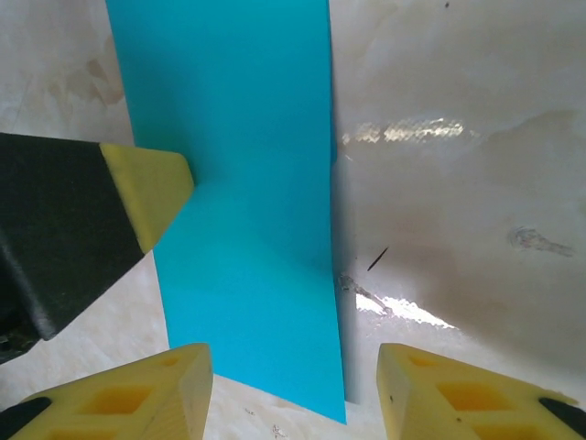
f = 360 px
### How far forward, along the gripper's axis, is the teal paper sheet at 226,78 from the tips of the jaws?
6cm

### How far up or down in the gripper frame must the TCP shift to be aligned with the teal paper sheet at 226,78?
up: 6cm

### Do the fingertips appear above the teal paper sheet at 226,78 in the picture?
no

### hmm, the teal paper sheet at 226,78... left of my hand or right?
left

